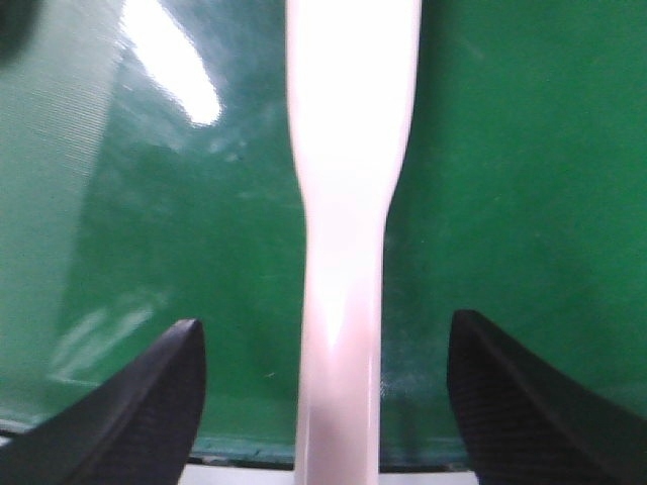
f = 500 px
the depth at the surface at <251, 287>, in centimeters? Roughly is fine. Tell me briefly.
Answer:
Relative to the camera, the surface at <251, 287> sits at a depth of 22cm.
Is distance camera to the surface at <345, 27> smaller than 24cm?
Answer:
Yes
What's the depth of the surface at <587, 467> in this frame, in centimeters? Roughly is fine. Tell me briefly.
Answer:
The surface at <587, 467> lies at roughly 6cm from the camera.
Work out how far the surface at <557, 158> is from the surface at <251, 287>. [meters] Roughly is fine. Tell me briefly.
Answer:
The straight-line distance between the surface at <557, 158> and the surface at <251, 287> is 0.14m.
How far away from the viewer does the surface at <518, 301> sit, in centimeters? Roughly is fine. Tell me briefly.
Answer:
The z-distance from the camera to the surface at <518, 301> is 22cm.
